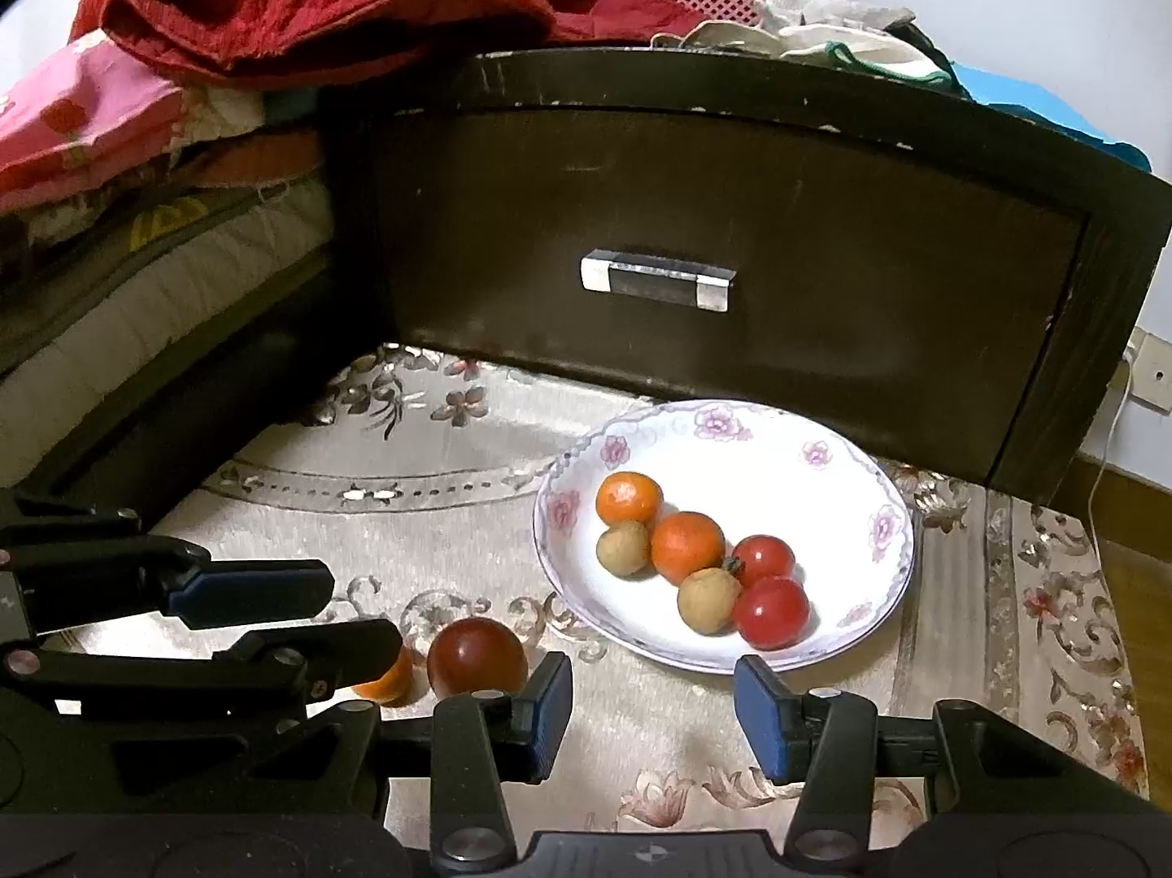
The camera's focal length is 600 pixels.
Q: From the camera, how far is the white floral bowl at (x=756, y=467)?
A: It's roughly 34cm from the lens.
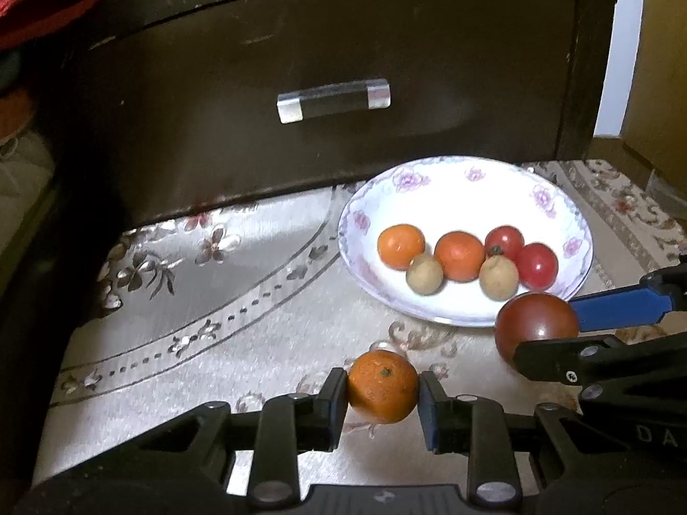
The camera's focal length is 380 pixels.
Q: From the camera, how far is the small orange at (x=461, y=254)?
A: It's roughly 24cm from the lens.
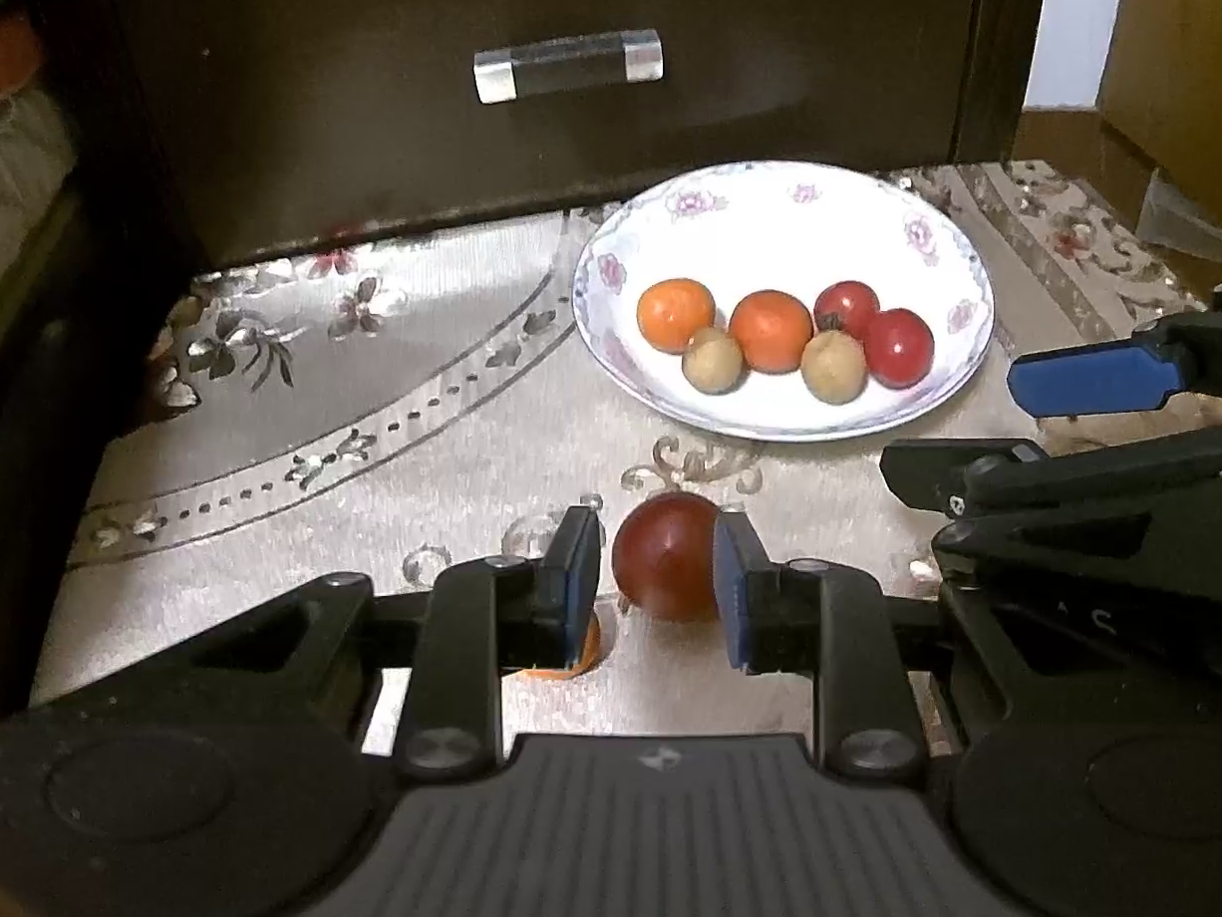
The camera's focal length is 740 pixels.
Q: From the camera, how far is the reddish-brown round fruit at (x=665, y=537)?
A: It's roughly 22cm from the lens.
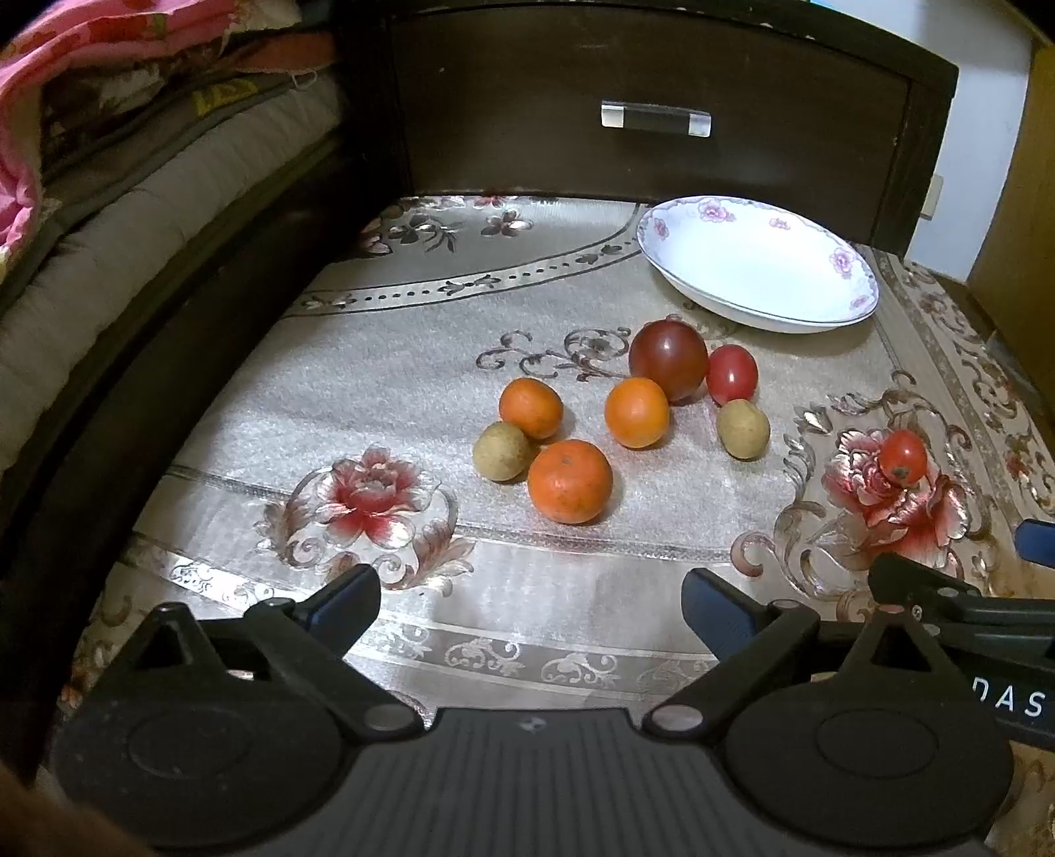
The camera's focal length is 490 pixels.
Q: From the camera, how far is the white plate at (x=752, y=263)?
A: It's roughly 33cm from the lens.
